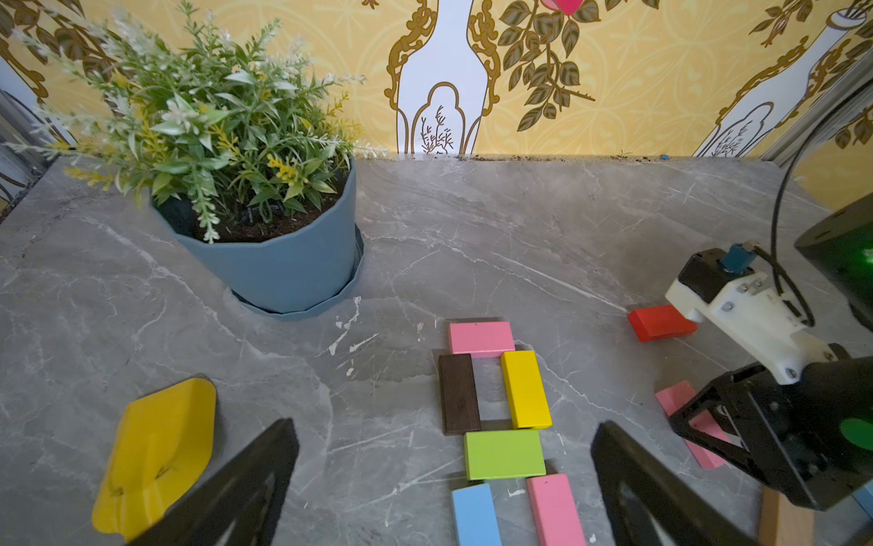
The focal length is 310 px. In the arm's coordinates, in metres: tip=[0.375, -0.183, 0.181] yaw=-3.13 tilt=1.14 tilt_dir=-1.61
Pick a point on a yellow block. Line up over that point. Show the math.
Yellow block: pixel (525, 393)
Going straight down, the gripper lands at: (412, 484)
Error right in the image ≈ 0.094 m
Error up in the image ≈ 0.060 m
Image right, in the arm's axes = (cos(yaw), sin(yaw)) = (cos(-3.13), sin(-3.13)) = (-1.000, -0.012)
Image up, in the arm's axes = (-sin(yaw), cos(yaw)) = (0.012, -1.000)
Move = error right · image right + error up · image up = 0.094 · (-1.000, -0.012) + 0.060 · (0.012, -1.000) = (-0.093, -0.061) m
New position = tip + move = (0.375, -0.183) + (-0.093, -0.061) = (0.282, -0.244) m
Length of the move = √((-0.093)² + (-0.061)²) = 0.111 m
Lined up already (within 0.02 m)? 0.111 ≥ 0.02, so no
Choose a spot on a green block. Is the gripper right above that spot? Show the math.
Green block: pixel (504, 453)
Going straight down, the gripper lands at: (412, 484)
Error right in the image ≈ 0.070 m
Error up in the image ≈ 0.017 m
Image right, in the arm's axes = (cos(yaw), sin(yaw)) = (cos(-3.13), sin(-3.13)) = (-1.000, -0.012)
Image up, in the arm's axes = (-sin(yaw), cos(yaw)) = (0.012, -1.000)
Move = error right · image right + error up · image up = 0.070 · (-1.000, -0.012) + 0.017 · (0.012, -1.000) = (-0.070, -0.018) m
New position = tip + move = (0.375, -0.183) + (-0.070, -0.018) = (0.305, -0.201) m
Length of the move = √((-0.070)² + (-0.018)²) = 0.072 m
Lined up (within 0.02 m)? 0.072 ≥ 0.02, so no
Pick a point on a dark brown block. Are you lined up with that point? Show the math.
Dark brown block: pixel (462, 422)
Going straight down, the gripper lands at: (412, 484)
Error right in the image ≈ 0.037 m
Error up in the image ≈ 0.039 m
Image right, in the arm's axes = (cos(yaw), sin(yaw)) = (cos(-3.13), sin(-3.13)) = (-1.000, -0.012)
Image up, in the arm's axes = (-sin(yaw), cos(yaw)) = (0.012, -1.000)
Move = error right · image right + error up · image up = 0.037 · (-1.000, -0.012) + 0.039 · (0.012, -1.000) = (-0.037, -0.039) m
New position = tip + move = (0.375, -0.183) + (-0.037, -0.039) = (0.338, -0.222) m
Length of the move = √((-0.037)² + (-0.039)²) = 0.054 m
Lined up (within 0.02 m)? 0.054 ≥ 0.02, so no
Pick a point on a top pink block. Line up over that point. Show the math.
Top pink block: pixel (483, 340)
Going straight down, the gripper lands at: (412, 484)
Error right in the image ≈ 0.061 m
Error up in the image ≈ 0.104 m
Image right, in the arm's axes = (cos(yaw), sin(yaw)) = (cos(-3.13), sin(-3.13)) = (-1.000, -0.012)
Image up, in the arm's axes = (-sin(yaw), cos(yaw)) = (0.012, -1.000)
Move = error right · image right + error up · image up = 0.061 · (-1.000, -0.012) + 0.104 · (0.012, -1.000) = (-0.060, -0.105) m
New position = tip + move = (0.375, -0.183) + (-0.060, -0.105) = (0.315, -0.288) m
Length of the move = √((-0.060)² + (-0.105)²) = 0.121 m
Lined up already (within 0.02 m)? 0.121 ≥ 0.02, so no
